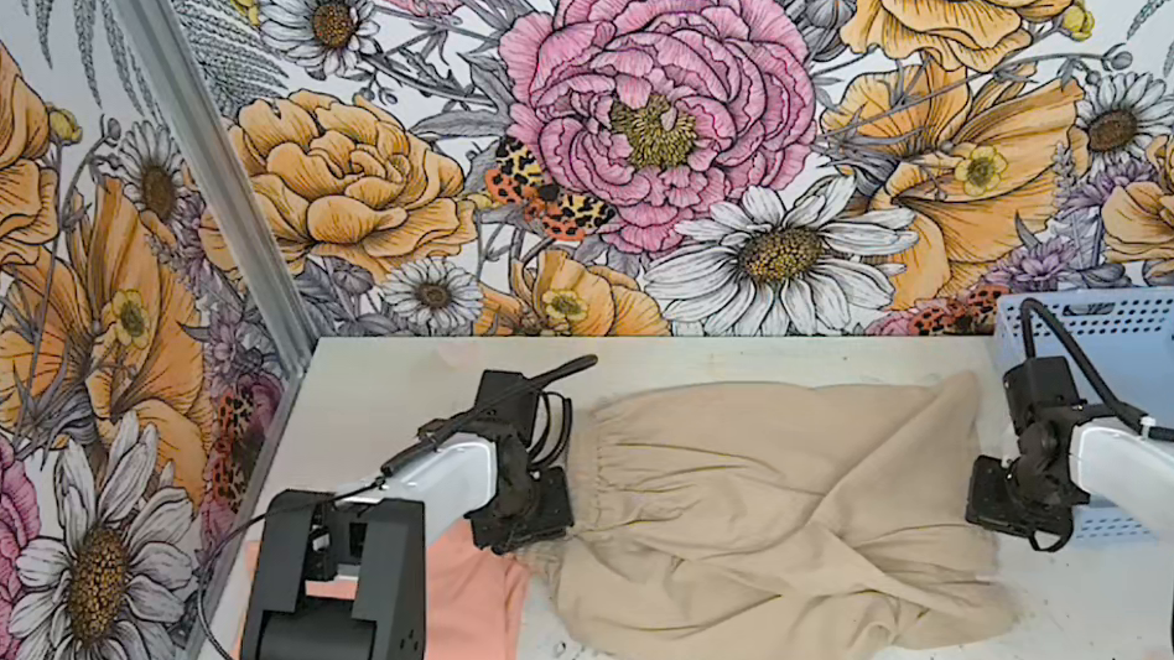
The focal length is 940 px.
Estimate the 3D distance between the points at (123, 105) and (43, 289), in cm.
22.5
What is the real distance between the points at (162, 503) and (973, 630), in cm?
84.6
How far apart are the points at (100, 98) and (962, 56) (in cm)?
83.7
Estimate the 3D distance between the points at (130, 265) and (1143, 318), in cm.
115.8
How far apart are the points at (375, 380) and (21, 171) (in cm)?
48.5
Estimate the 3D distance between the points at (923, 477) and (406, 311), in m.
0.70
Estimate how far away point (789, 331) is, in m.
1.27
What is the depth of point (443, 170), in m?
1.08
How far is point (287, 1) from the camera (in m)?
0.93
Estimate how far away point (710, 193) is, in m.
1.10
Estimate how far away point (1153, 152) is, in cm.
106.6
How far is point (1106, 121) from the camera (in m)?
1.04
